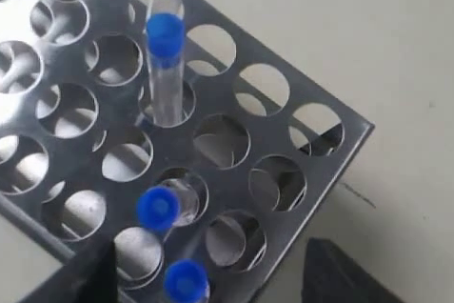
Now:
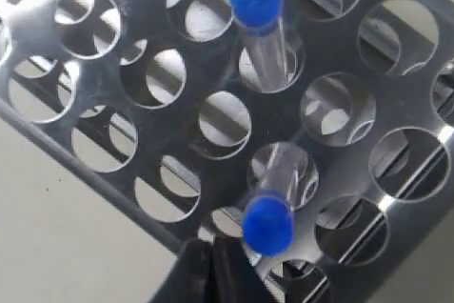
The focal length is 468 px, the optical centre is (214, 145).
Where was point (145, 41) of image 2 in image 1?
[62, 85]
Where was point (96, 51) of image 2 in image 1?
[17, 92]
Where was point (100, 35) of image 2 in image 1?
[22, 83]
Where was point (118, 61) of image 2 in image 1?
[36, 101]
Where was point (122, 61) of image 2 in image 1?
[40, 99]
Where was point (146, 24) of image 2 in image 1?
[65, 71]
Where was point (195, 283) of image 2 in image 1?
on the gripper
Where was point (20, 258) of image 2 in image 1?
out of view
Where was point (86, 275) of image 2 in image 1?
out of view
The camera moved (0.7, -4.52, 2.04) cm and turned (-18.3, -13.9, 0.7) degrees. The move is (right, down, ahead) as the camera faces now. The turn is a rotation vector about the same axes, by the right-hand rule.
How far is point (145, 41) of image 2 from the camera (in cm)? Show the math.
Match in image 1: (62, 85)
Lens distortion: small
Without the rotation = (62, 85) rotated by (18.3, 13.9, -0.7) degrees = (171, -71)
Shift in y = -71 − 41 = -112 px
Pixels from centre = -71 − 145 = -216 px
Depth = (focal length × move down − pixels from centre × move ahead) ÷ shift = (468 × (-4.52) − (-216) × 2.04) ÷ (-112) = (-2115.36 − (-440.64)) ÷ (-112) = -1674.72 ÷ (-112) = 15.0 cm
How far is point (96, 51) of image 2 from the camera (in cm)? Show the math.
Match in image 1: (17, 92)
Lens distortion: small
Without the rotation = (17, 92) rotated by (18.3, 13.9, -0.7) degrees = (128, -60)
Shift in y = -60 − 51 = -111 px
Pixels from centre = -60 − 145 = -205 px
Depth = (focal length × move down − pixels from centre × move ahead) ÷ shift = (468 × (-4.52) − (-205) × 2.04) ÷ (-111) = (-2115.36 − (-418.2)) ÷ (-111) = -1697.16 ÷ (-111) = 15.3 cm
